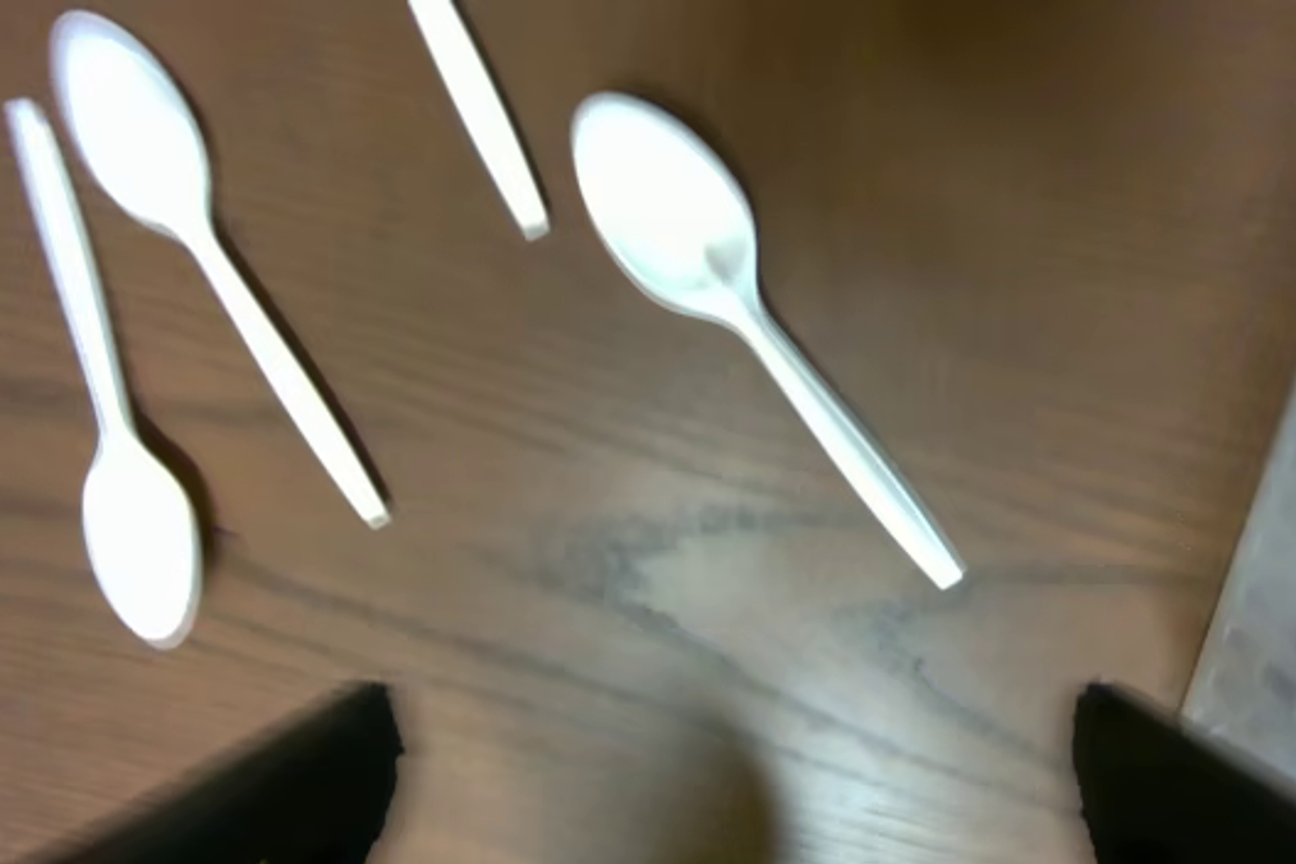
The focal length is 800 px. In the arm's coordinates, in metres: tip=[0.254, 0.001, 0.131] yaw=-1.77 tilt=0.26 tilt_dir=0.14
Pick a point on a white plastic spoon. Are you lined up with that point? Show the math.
White plastic spoon: pixel (119, 96)
Where the gripper would land: (770, 456)
Error right in the image: about -0.194 m
Error up in the image: about 0.102 m
Image right, in the arm's axes = (cos(yaw), sin(yaw)) = (cos(-1.77), sin(-1.77)) = (-0.198, -0.980)
Image up, in the arm's axes = (-sin(yaw), cos(yaw)) = (0.980, -0.198)
Move = error right * image right + error up * image up = -0.194 * (-0.198, -0.980) + 0.102 * (0.980, -0.198) = (0.138, 0.170) m
Target = tip + move = (0.254, 0.001) + (0.138, 0.170) = (0.392, 0.171) m
Distance to move = sqrt(0.138^2 + 0.170^2) = 0.219 m
Lined up (within 0.02 m)? 0.219 >= 0.02, so no
